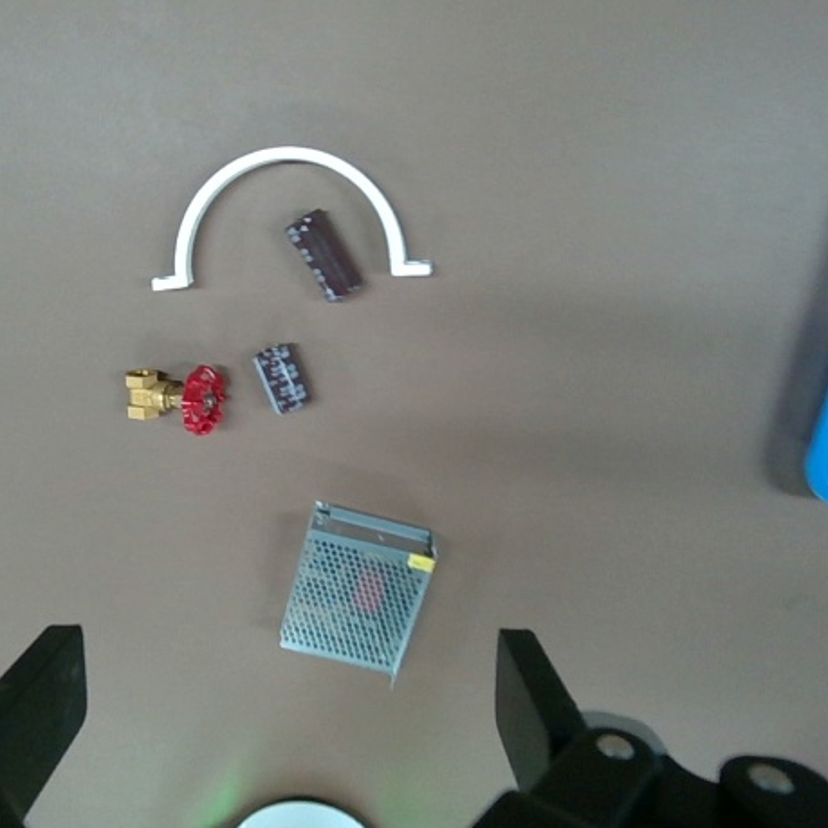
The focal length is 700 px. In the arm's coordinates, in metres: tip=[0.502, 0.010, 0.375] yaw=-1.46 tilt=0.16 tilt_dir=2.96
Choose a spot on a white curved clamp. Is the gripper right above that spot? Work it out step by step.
White curved clamp: at (403, 267)
Where the gripper would land: (343, 362)
Gap right in the picture ≈ 0.044 m
Gap up in the picture ≈ 0.072 m
Picture right, in the arm's axes = (cos(yaw), sin(yaw)) = (cos(-1.46), sin(-1.46)) = (0.111, -0.994)
Picture up, in the arm's axes = (-sin(yaw), cos(yaw)) = (0.994, 0.111)
Move = gap right × picture right + gap up × picture up = 0.044 × (0.111, -0.994) + 0.072 × (0.994, 0.111) = (0.076, -0.036) m
Goal = tip + move = (0.502, 0.010) + (0.076, -0.036) = (0.578, -0.026) m
Distance to move = √(0.076² + (-0.036)²) = 0.084 m
Lined up (within 0.02 m)? 0.084 ≥ 0.02, so no
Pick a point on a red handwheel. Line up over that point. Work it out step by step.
Red handwheel: at (202, 399)
Where the gripper would land: (343, 362)
Gap right in the picture ≈ -0.102 m
Gap up in the picture ≈ -0.019 m
Picture right, in the arm's axes = (cos(yaw), sin(yaw)) = (cos(-1.46), sin(-1.46)) = (0.111, -0.994)
Picture up, in the arm's axes = (-sin(yaw), cos(yaw)) = (0.994, 0.111)
Move = gap right × picture right + gap up × picture up = -0.102 × (0.111, -0.994) + (-0.019) × (0.994, 0.111) = (-0.030, 0.099) m
Goal = tip + move = (0.502, 0.010) + (-0.030, 0.099) = (0.472, 0.109) m
Distance to move = √((-0.030)² + 0.099²) = 0.103 m
Already lined up (within 0.02 m)? 0.103 ≥ 0.02, so no
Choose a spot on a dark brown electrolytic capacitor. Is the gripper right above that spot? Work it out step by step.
Dark brown electrolytic capacitor: at (314, 237)
Where the gripper would land: (343, 362)
Gap right in the picture ≈ -0.018 m
Gap up in the picture ≈ 0.095 m
Picture right, in the arm's axes = (cos(yaw), sin(yaw)) = (cos(-1.46), sin(-1.46)) = (0.111, -0.994)
Picture up, in the arm's axes = (-sin(yaw), cos(yaw)) = (0.994, 0.111)
Move = gap right × picture right + gap up × picture up = -0.018 × (0.111, -0.994) + 0.095 × (0.994, 0.111) = (0.092, 0.028) m
Goal = tip + move = (0.502, 0.010) + (0.092, 0.028) = (0.594, 0.038) m
Distance to move = √(0.092² + 0.028²) = 0.096 m
Lined up (within 0.02 m)? 0.096 ≥ 0.02, so no
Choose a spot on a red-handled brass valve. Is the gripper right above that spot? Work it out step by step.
Red-handled brass valve: at (154, 394)
Where the gripper would land: (343, 362)
Gap right in the picture ≈ -0.142 m
Gap up in the picture ≈ -0.018 m
Picture right, in the arm's axes = (cos(yaw), sin(yaw)) = (cos(-1.46), sin(-1.46)) = (0.111, -0.994)
Picture up, in the arm's axes = (-sin(yaw), cos(yaw)) = (0.994, 0.111)
Move = gap right × picture right + gap up × picture up = -0.142 × (0.111, -0.994) + (-0.018) × (0.994, 0.111) = (-0.034, 0.139) m
Goal = tip + move = (0.502, 0.010) + (-0.034, 0.139) = (0.468, 0.149) m
Distance to move = √((-0.034)² + 0.139²) = 0.143 m
Lined up (within 0.02 m)? 0.143 ≥ 0.02, so no
